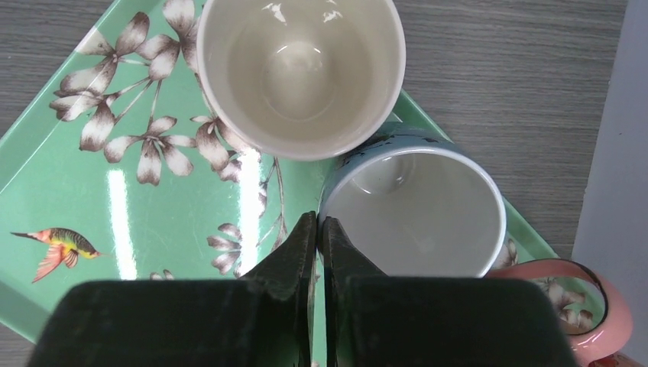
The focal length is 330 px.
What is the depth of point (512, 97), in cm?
24.9
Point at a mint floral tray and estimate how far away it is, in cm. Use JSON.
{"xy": [91, 190], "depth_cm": 23.1}
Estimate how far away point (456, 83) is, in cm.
24.3
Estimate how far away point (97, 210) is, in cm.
23.4
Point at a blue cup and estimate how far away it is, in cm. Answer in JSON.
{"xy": [416, 211], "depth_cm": 19.1}
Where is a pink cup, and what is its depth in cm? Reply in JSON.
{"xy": [617, 319], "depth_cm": 15.8}
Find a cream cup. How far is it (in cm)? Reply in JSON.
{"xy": [300, 69], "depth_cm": 22.0}
